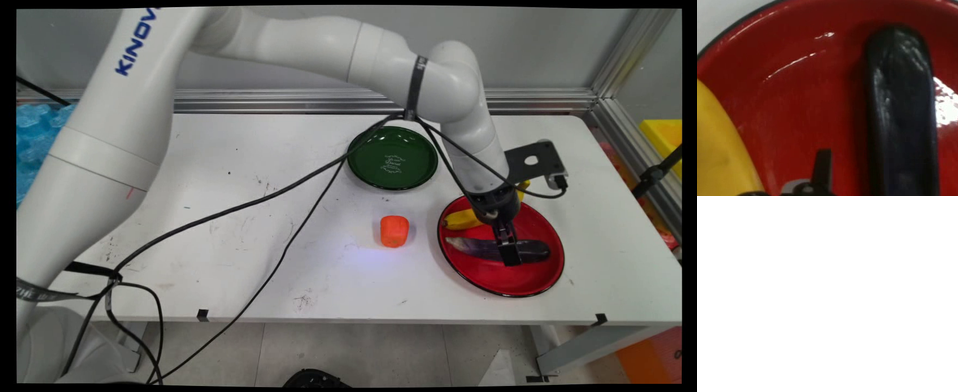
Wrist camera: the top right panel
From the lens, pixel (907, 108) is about 226 mm away.
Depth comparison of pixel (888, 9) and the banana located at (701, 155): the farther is pixel (888, 9).
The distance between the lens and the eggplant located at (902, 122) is 225 mm.
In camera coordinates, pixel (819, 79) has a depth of 260 mm.
